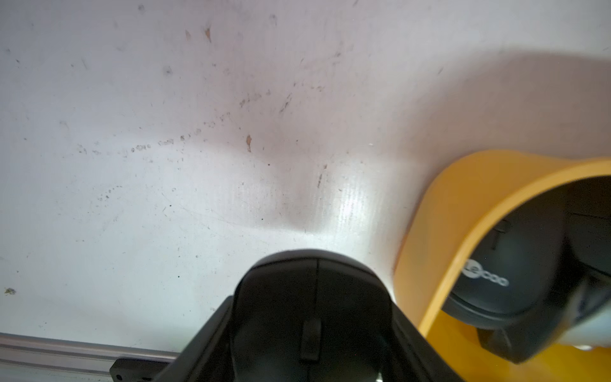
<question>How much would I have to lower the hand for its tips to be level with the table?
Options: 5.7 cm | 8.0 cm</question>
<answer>8.0 cm</answer>
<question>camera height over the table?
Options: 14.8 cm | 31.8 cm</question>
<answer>14.8 cm</answer>
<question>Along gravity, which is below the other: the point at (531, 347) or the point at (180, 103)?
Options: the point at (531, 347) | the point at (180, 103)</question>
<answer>the point at (180, 103)</answer>
